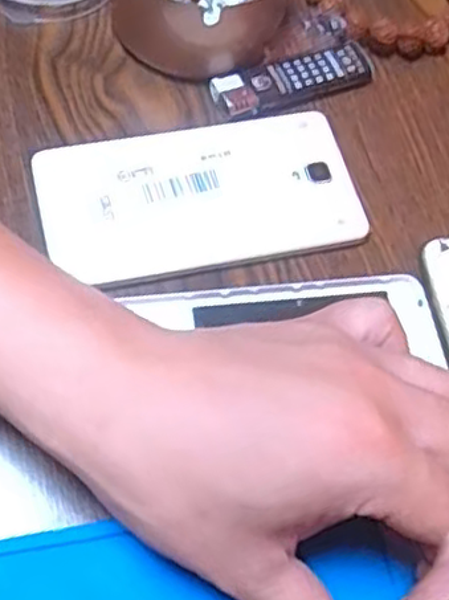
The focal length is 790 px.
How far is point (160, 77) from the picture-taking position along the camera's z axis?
0.394m

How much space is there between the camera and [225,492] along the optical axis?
0.796ft

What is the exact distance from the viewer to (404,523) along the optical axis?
0.251 meters

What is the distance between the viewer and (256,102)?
387mm

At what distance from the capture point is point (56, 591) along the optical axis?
287 millimetres

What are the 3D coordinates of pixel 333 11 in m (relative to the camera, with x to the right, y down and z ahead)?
(0.055, -0.150, 0.413)

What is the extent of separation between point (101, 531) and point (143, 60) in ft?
0.754

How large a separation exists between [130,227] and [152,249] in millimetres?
15

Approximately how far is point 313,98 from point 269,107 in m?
0.024

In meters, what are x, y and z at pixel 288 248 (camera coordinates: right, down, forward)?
(0.027, -0.023, 0.356)

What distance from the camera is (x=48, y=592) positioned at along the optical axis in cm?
28.7

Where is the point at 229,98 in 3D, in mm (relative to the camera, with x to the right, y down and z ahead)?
(2, -98, 385)

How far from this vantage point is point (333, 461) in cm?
24.1

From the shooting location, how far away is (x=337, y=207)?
364 millimetres

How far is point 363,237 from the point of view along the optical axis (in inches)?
14.40

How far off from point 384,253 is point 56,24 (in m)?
0.202
